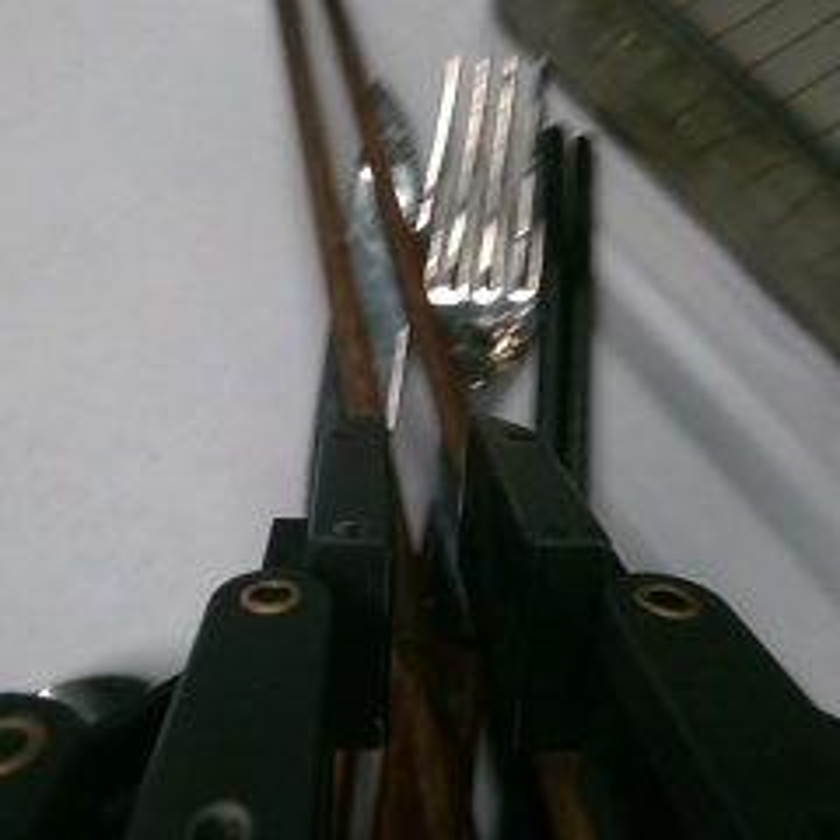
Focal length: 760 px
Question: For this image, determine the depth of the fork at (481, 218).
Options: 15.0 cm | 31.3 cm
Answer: 15.0 cm

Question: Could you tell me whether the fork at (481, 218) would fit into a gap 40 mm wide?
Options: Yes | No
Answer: Yes

